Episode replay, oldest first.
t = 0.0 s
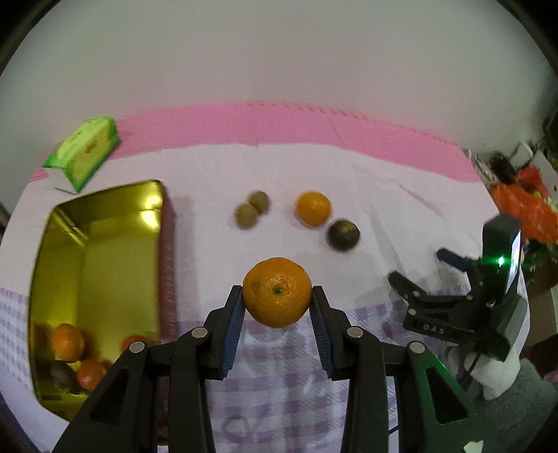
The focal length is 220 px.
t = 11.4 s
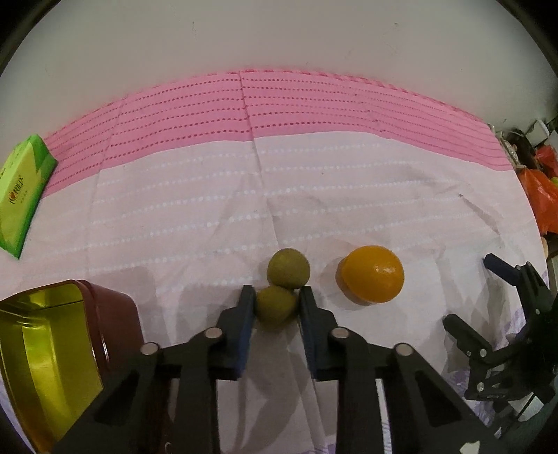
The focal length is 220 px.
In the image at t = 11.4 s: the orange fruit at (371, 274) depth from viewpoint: 4 in
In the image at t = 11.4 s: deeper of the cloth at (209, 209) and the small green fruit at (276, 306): the cloth
